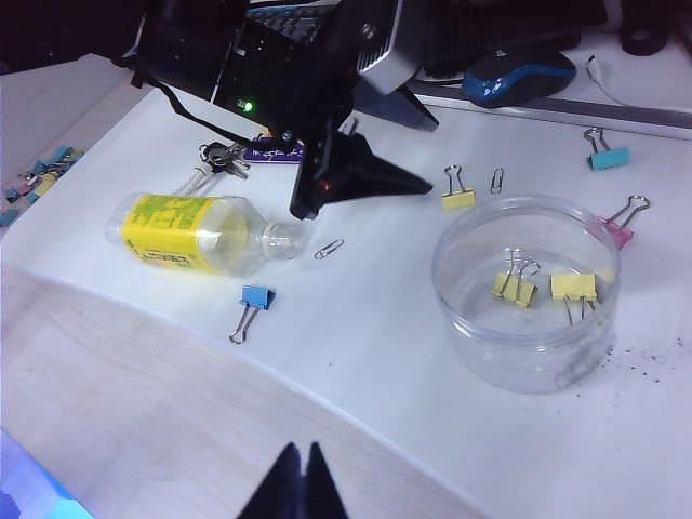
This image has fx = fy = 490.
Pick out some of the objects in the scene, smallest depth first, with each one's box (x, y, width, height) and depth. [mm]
1. clear plastic container: [432, 197, 188, 195], 252 mm
2. yellow binder clip: [550, 272, 48, 53], 313 mm
3. paper clip: [491, 249, 50, 59], 329 mm
4. paper clip: [599, 195, 52, 55], 329 mm
5. blue binder clip: [584, 128, 45, 42], 363 mm
6. paper clip: [441, 164, 34, 46], 390 mm
7. plastic bottle: [106, 194, 195, 83], 391 mm
8. paper clip: [490, 168, 14, 27], 394 mm
9. paper clip: [229, 285, 47, 60], 395 mm
10. paper clip: [314, 238, 30, 22], 411 mm
11. computer mouse: [462, 49, 114, 59], 411 mm
12. white cable: [586, 55, 106, 59], 440 mm
13. white cable: [173, 163, 41, 33], 513 mm
14. blue binder clip: [0, 209, 19, 18], 691 mm

